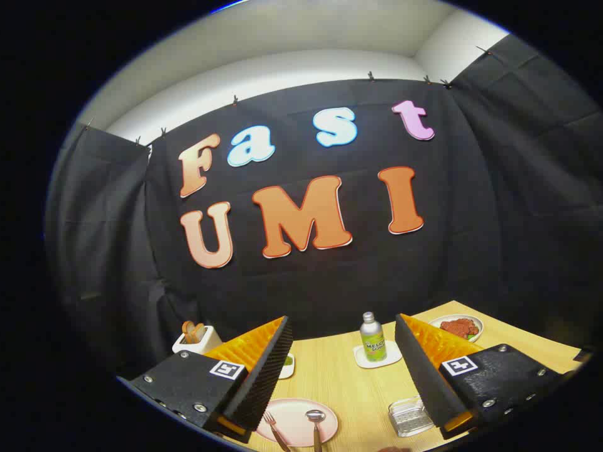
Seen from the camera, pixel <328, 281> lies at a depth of 75.8 cm.
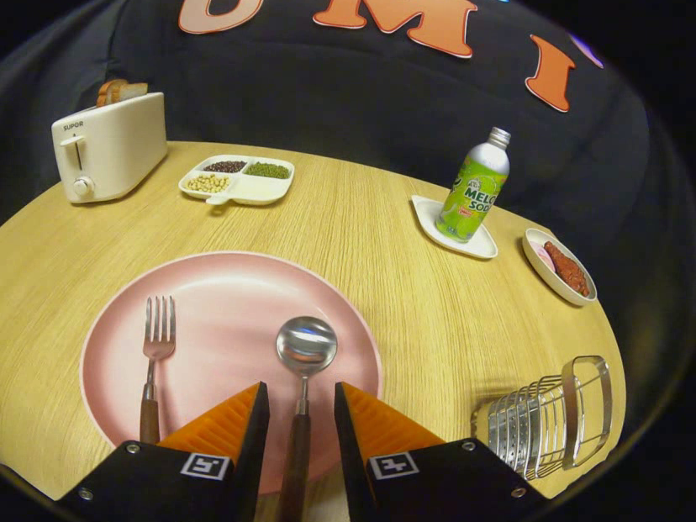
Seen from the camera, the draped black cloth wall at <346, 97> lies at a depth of 50.7 cm.
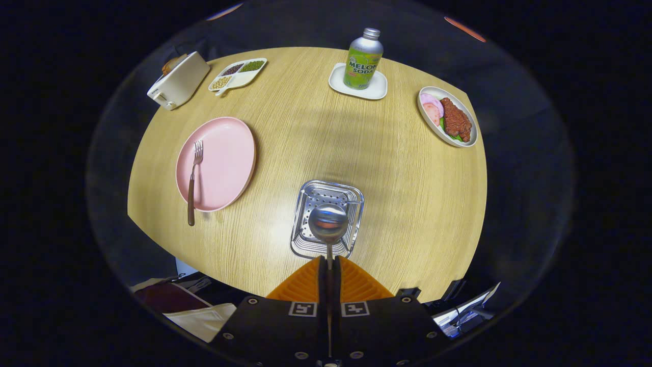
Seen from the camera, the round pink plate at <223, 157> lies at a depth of 27.1 cm.
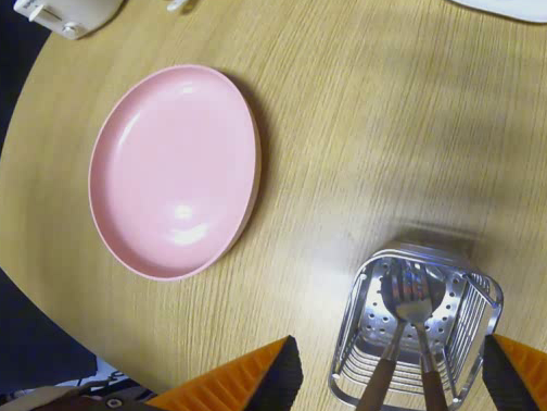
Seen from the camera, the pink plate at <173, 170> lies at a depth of 32.1 cm.
